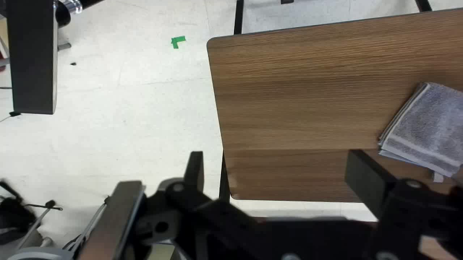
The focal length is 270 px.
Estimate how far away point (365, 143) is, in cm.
62.8
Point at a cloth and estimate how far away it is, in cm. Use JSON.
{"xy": [428, 127], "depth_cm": 57.5}
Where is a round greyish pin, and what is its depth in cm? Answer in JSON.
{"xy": [178, 187], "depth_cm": 11.2}
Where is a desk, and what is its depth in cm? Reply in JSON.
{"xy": [289, 108], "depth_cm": 62.1}
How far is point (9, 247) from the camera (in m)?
1.978
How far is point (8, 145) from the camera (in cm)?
183.7
